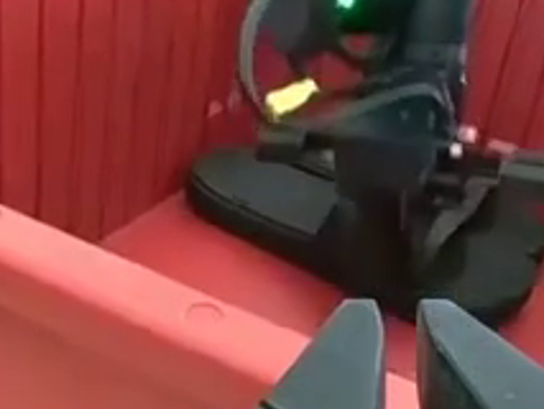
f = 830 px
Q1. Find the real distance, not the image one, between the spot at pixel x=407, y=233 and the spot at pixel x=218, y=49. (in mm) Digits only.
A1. 192

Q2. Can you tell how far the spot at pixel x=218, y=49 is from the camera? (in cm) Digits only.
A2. 58.1

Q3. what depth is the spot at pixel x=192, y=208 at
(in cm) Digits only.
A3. 57.6

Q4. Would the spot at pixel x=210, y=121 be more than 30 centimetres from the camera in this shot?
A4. Yes

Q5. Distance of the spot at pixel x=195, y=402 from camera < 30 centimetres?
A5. Yes

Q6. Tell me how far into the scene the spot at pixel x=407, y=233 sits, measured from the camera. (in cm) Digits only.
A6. 50.1

